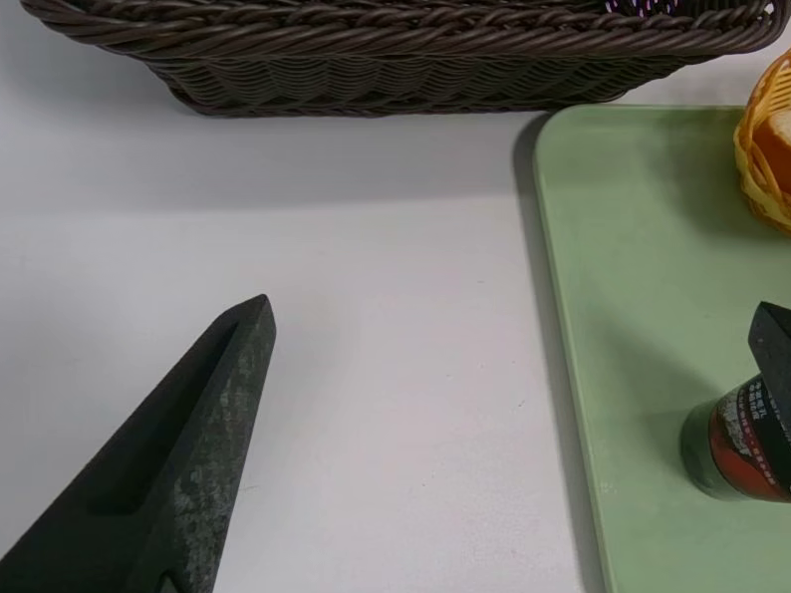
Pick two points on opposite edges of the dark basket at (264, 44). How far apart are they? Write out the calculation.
Physical size ~ 24.9 cm
Opposite edges: (99, 45), (764, 45)
Apparent size = 764 - 99 = 665 px
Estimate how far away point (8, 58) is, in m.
0.301
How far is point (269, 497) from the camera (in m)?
0.266
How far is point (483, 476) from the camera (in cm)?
28.5
